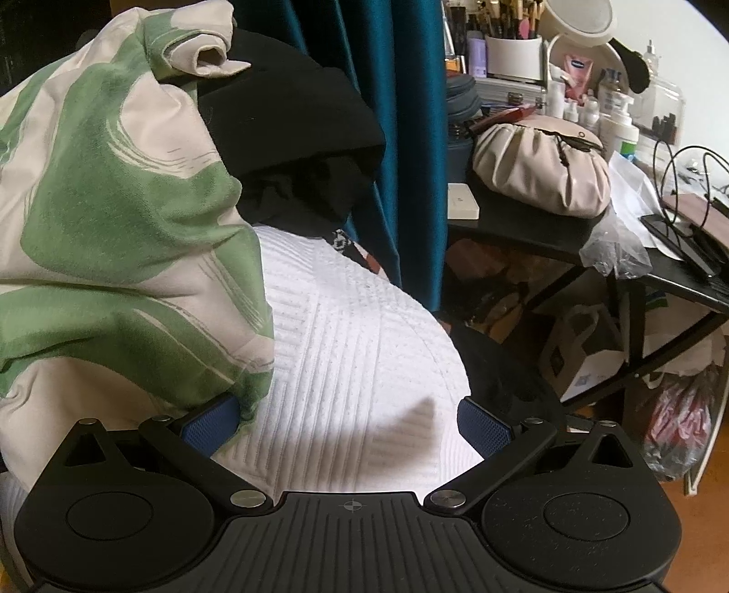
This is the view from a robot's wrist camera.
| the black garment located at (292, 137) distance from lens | 5.6 inches |
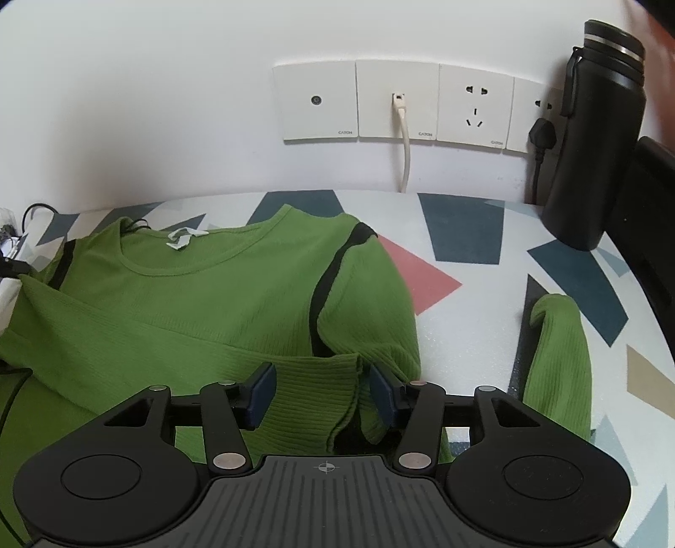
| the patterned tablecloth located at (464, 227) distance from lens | 11.4 inches |
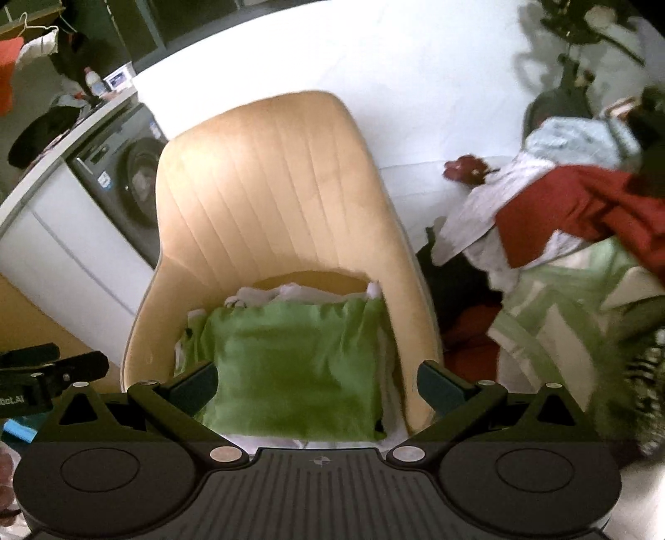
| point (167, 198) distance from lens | 22.2 inches |
